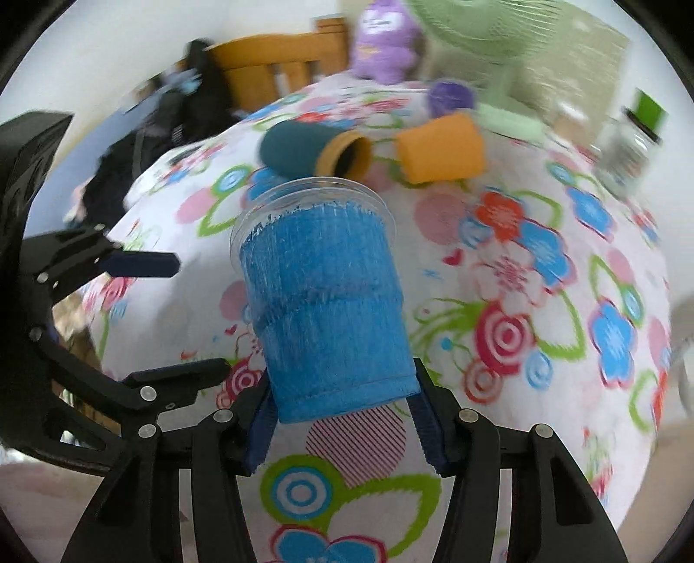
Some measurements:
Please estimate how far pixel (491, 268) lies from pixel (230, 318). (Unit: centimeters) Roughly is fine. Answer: 21
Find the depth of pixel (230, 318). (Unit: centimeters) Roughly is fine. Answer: 20
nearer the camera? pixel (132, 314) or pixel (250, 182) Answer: pixel (132, 314)
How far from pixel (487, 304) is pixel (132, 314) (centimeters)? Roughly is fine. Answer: 32
